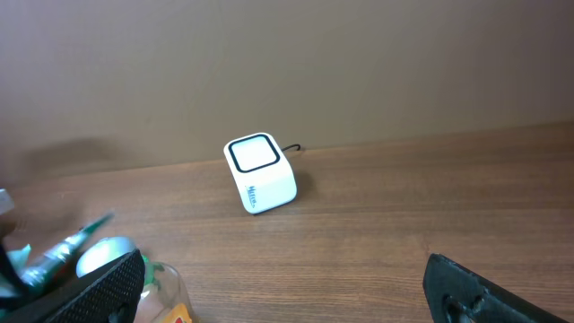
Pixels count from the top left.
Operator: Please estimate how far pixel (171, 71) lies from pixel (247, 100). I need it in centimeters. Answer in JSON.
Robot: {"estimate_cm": 16.9}
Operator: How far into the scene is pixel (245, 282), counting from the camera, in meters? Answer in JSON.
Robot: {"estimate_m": 0.336}
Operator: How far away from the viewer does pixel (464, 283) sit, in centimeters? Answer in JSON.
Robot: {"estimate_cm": 7.5}
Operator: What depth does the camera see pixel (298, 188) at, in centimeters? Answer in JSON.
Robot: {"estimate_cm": 49.7}
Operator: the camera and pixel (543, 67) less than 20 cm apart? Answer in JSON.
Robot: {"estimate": false}
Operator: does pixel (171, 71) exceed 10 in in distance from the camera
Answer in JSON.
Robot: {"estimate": true}
